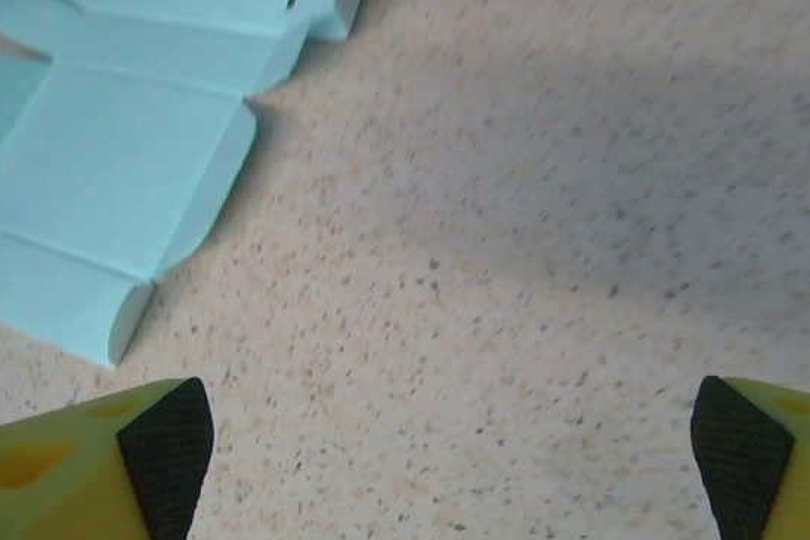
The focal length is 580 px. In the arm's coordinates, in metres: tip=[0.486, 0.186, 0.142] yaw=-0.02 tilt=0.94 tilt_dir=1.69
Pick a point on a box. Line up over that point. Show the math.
Box: pixel (117, 70)
Going straight down, the gripper lands at: (521, 449)
Offset right in the picture ≈ -0.216 m
Offset up in the picture ≈ 0.203 m
Picture right, in the arm's axes = (cos(yaw), sin(yaw)) = (cos(-0.02), sin(-0.02)) = (1.000, -0.020)
Picture up, in the arm's axes = (-sin(yaw), cos(yaw)) = (0.020, 1.000)
Move = offset right × picture right + offset up × picture up = -0.216 × (1.000, -0.020) + 0.203 × (0.020, 1.000) = (-0.212, 0.207) m
New position = tip + move = (0.486, 0.186) + (-0.212, 0.207) = (0.274, 0.393) m
Length of the move = √((-0.212)² + 0.207²) = 0.296 m
Lined up to begin with (within 0.02 m)? 0.296 ≥ 0.02, so no
